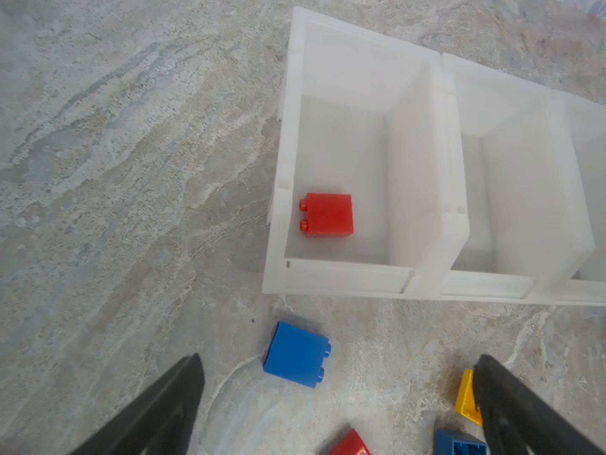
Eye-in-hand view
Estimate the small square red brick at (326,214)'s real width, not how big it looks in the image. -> 0.039 m
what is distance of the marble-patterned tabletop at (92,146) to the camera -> 0.206 m
